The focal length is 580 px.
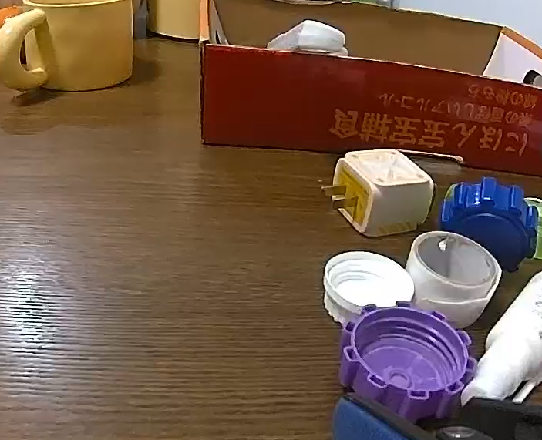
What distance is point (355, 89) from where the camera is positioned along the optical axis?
1.203 feet

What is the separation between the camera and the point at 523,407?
0.173 metres

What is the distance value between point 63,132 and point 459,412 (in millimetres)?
315

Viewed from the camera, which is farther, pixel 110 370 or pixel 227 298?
pixel 227 298

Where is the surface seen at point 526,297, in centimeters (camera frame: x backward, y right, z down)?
(-24.0, 11.6, 3.2)

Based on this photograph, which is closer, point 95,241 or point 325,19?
point 95,241

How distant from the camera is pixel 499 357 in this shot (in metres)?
0.209

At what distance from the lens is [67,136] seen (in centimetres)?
38.0

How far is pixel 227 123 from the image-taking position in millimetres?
376

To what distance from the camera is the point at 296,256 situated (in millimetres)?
287

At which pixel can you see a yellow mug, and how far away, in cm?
(78, 40), 42.9 cm

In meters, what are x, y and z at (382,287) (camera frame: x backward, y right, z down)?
(-0.249, 0.049, 0.028)

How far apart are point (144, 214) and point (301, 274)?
92 mm

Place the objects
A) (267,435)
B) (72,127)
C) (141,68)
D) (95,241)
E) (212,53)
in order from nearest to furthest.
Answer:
(267,435), (95,241), (212,53), (72,127), (141,68)

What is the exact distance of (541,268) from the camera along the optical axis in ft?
1.012

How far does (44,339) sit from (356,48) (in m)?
0.463

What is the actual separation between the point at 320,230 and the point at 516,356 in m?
0.135

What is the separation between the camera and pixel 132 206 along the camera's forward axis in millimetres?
310
